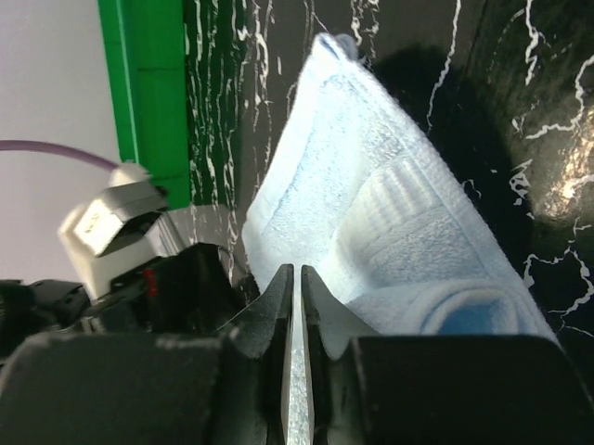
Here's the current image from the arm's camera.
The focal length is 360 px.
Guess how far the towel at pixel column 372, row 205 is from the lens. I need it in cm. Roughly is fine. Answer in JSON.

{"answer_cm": 14}

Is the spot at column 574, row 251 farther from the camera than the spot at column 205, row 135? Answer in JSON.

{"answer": false}

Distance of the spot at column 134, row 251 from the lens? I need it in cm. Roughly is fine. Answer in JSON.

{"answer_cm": 24}

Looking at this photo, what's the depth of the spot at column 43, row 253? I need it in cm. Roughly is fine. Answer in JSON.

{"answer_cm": 69}

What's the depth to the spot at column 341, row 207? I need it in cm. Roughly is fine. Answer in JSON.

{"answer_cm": 17}

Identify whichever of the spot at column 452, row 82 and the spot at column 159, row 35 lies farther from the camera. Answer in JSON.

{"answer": "spot at column 159, row 35"}

